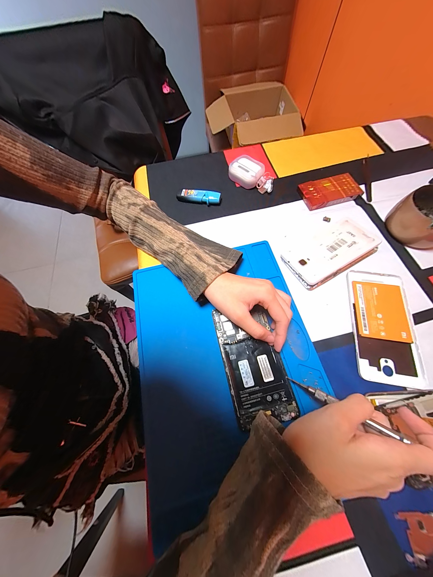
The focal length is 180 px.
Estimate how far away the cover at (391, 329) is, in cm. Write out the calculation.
Opposite edges: (379, 273), (394, 386)
Actual size across the view ≈ 15.4 cm
Apparent size = √((394 - 379)² + (386 - 273)²) = 114 px
Depth = focal length × actual size / apparent size = 180 × 15.4 / 114 = 24.3 cm
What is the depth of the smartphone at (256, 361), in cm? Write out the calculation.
Opposite edges: (254, 306), (282, 422)
Actual size across the view ≈ 15.2 cm
Apparent size = √((282 - 254)² + (422 - 306)²) = 119 px
Depth = focal length × actual size / apparent size = 180 × 15.2 / 119 = 23.0 cm
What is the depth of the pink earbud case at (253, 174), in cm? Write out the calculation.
Opposite edges: (228, 167), (273, 185)
Actual size across the view ≈ 9.5 cm
Apparent size = √((273 - 228)² + (185 - 167)²) = 48 px
Depth = focal length × actual size / apparent size = 180 × 9.5 / 48 = 35.6 cm
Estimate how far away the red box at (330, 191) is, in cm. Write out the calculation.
Opposite edges: (302, 198), (358, 184)
Actual size across the view ≈ 10.7 cm
Apparent size = √((358 - 302)² + (198 - 184)²) = 58 px
Depth = focal length × actual size / apparent size = 180 × 10.7 / 58 = 33.2 cm
